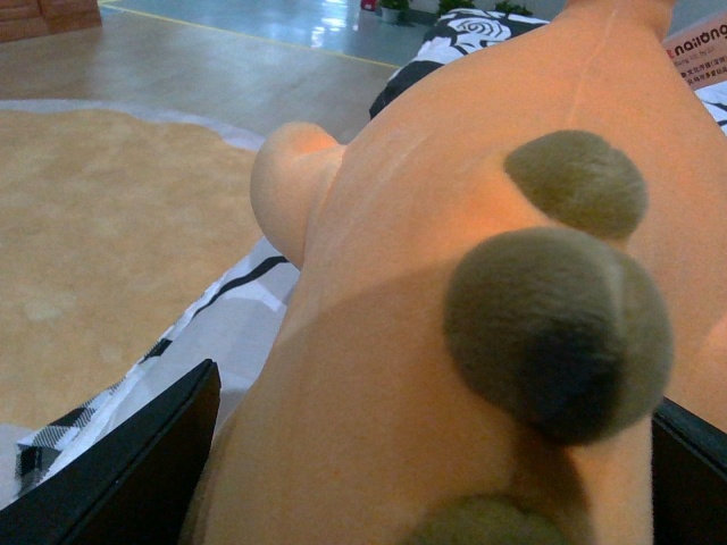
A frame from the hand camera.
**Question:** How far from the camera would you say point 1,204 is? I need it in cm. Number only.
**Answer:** 107.8

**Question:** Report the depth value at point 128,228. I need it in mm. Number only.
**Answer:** 1066

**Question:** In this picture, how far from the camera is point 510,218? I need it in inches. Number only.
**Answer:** 2.8

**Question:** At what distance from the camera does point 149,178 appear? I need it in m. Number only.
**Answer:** 1.265

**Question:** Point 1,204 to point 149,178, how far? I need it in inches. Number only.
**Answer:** 13.5

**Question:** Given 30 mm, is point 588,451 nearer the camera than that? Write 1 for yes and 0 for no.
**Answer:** 0

